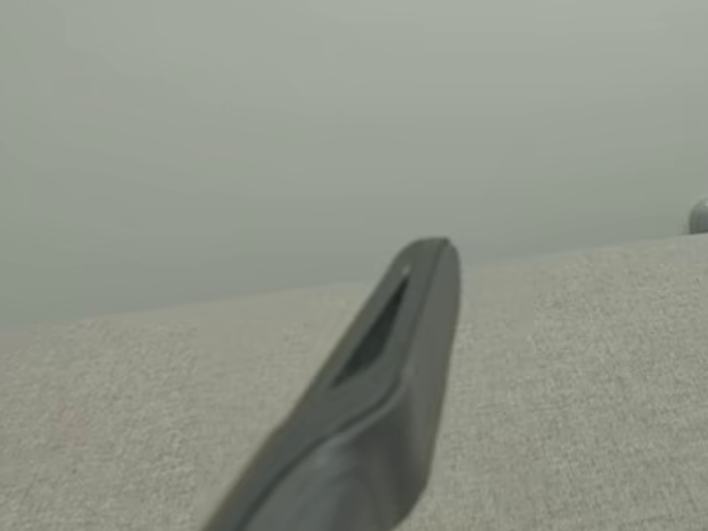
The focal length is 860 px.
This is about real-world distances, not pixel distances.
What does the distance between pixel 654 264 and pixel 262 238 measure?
15.52 inches

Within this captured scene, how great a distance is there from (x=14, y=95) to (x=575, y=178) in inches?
15.72

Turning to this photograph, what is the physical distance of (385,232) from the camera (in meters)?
0.71

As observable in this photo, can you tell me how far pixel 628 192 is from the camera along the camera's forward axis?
2.290ft

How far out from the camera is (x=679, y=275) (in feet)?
1.21

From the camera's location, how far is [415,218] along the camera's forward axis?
27.88 inches

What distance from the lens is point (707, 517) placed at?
24.2 cm

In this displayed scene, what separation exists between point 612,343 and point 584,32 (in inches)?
14.74

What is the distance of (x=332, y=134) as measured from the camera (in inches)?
26.73

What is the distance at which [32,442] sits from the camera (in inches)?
13.79

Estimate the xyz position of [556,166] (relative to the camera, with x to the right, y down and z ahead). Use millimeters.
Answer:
(159, -80, 686)

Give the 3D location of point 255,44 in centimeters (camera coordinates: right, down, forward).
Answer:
(-6.5, -15.6, 64.7)

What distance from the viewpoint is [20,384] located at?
393mm

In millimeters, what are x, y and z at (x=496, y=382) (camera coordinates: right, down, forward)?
(52, 43, 322)

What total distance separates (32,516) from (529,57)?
0.46 m

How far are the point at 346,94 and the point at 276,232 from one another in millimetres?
126

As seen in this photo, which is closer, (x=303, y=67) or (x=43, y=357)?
(x=43, y=357)

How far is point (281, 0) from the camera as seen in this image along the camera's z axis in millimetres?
631

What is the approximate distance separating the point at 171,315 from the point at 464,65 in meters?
0.32
